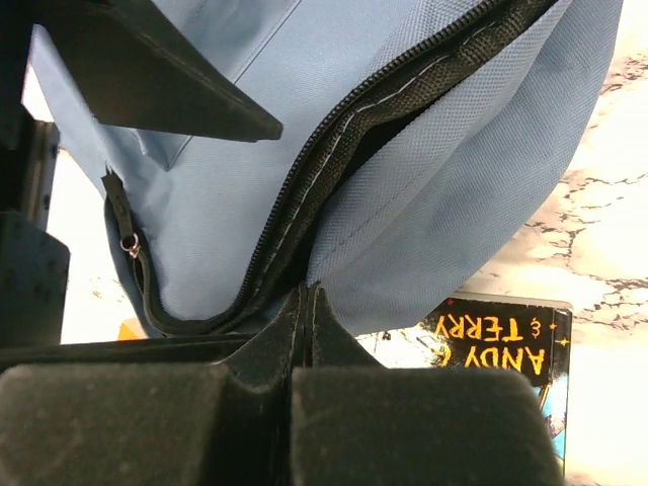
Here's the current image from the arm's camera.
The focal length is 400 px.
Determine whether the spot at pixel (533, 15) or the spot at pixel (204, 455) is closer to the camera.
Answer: spot at pixel (204, 455)
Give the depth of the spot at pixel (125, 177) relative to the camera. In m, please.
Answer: 0.261
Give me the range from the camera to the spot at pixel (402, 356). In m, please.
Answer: 0.208
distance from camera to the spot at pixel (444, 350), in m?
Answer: 0.197
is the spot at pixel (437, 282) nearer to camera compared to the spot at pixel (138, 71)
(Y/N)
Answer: N
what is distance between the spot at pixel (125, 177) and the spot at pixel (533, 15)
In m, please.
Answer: 0.244
